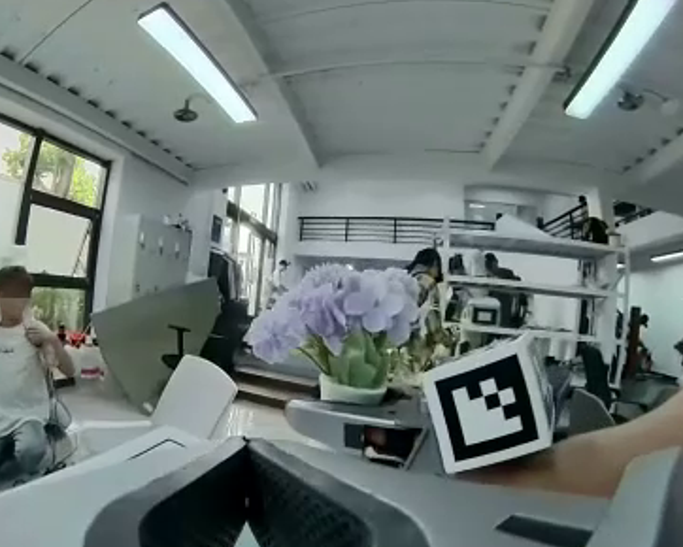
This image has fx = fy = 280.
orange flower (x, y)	No orange flower in view
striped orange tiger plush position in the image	Striped orange tiger plush not found
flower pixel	(348, 314)
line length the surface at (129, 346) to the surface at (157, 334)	0.35 m
